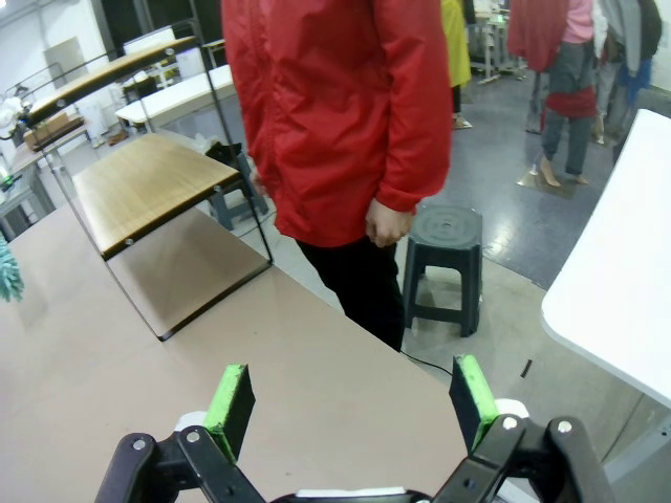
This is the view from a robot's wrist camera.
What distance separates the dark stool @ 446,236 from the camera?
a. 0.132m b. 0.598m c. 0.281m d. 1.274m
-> d. 1.274m
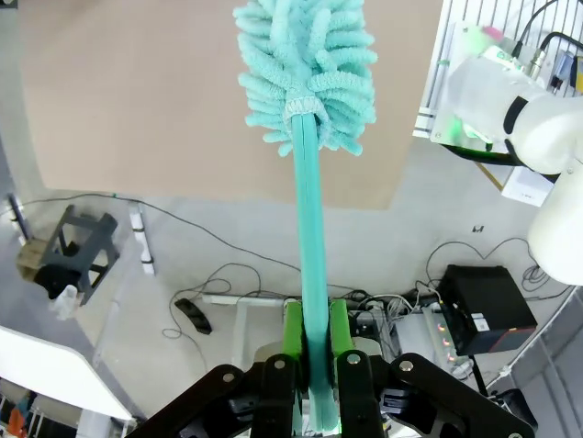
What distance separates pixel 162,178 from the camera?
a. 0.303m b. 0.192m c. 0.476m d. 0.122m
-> c. 0.476m
